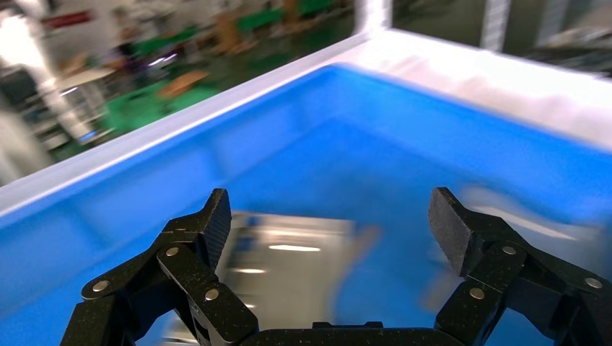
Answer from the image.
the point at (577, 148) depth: 29.3 centimeters
